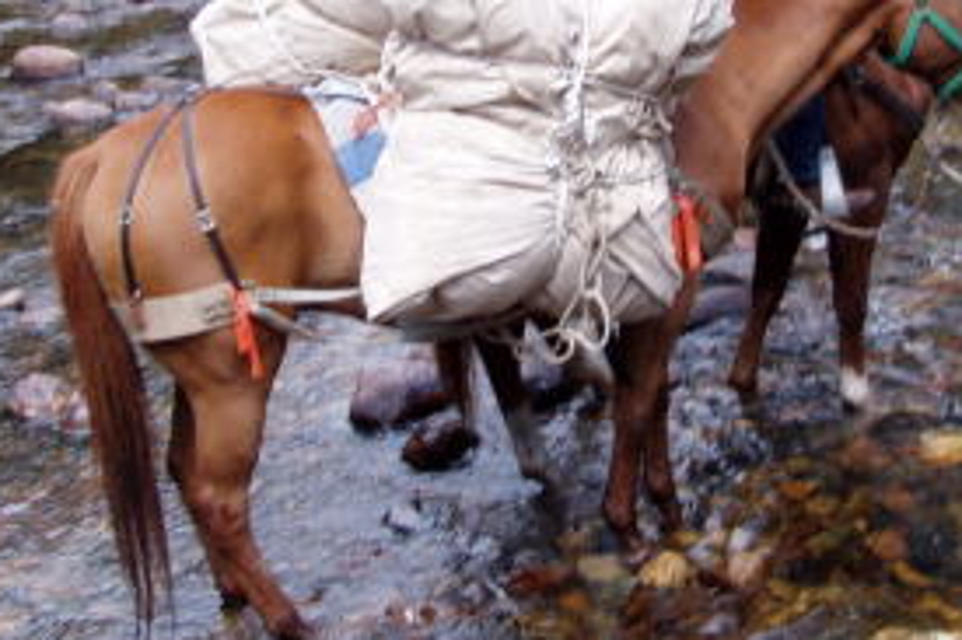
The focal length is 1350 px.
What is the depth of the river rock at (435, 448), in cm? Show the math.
Edge pixels: (400, 453), (479, 438)
Actual span ≈ 34.6 cm
Span in the image = √((479 − 400)² + (453 − 438)²) = 80 px
Depth = focal length × actual span / span in the image = 1350 × 34.6 / 80 = 583.9 cm
